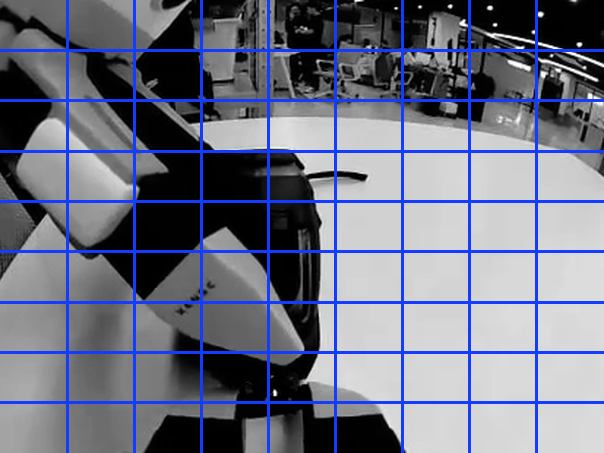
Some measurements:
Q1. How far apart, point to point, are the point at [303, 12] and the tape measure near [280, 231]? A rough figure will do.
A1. 531cm

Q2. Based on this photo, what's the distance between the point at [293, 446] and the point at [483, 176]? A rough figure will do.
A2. 39cm

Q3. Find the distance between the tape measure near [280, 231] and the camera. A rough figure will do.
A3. 10cm

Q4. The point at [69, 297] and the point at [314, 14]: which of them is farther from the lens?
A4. The point at [314, 14]

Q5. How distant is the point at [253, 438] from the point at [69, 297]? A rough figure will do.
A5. 15cm

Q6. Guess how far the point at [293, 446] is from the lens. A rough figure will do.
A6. 10cm

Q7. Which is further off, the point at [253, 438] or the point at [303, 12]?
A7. The point at [303, 12]

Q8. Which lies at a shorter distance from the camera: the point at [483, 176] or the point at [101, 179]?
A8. The point at [101, 179]

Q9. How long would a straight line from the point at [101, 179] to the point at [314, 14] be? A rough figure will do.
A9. 535cm

